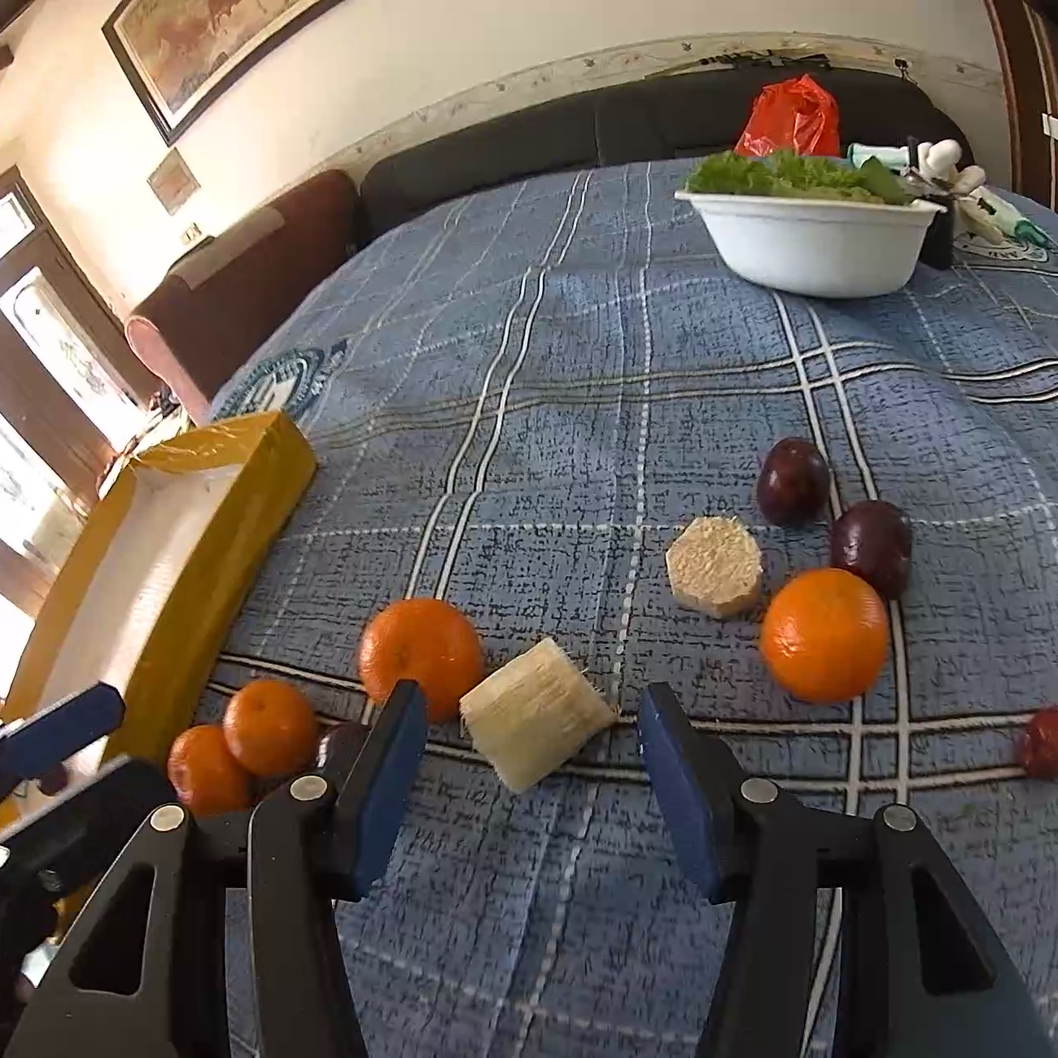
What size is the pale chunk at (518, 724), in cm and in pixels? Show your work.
Physical size ≈ 3.2 cm
Endpoints: (481, 754), (582, 674)
Apparent size = sqrt((582 - 481)^2 + (754 - 674)^2) = 129 px
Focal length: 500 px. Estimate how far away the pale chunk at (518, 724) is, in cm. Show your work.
Depth = focal length * physical size / apparent size = 500 * 3.2 / 129 = 12.4 cm
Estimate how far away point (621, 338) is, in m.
0.237
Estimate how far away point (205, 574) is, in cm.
19.9
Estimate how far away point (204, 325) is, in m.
1.034
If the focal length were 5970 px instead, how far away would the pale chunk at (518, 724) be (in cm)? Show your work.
Depth = focal length * physical size / apparent size = 5970 * 3.2 / 129 = 148.1 cm
